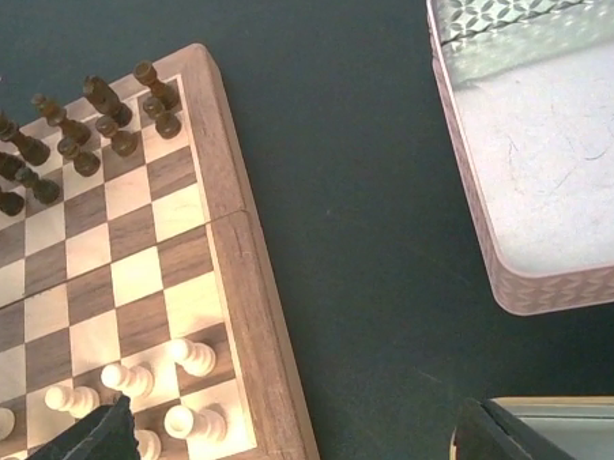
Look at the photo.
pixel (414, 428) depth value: 9.5 in
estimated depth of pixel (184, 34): 16.0 in
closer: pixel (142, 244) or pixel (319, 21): pixel (142, 244)
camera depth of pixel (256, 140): 13.4 in
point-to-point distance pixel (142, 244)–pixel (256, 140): 3.9 in
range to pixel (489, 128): 11.6 in
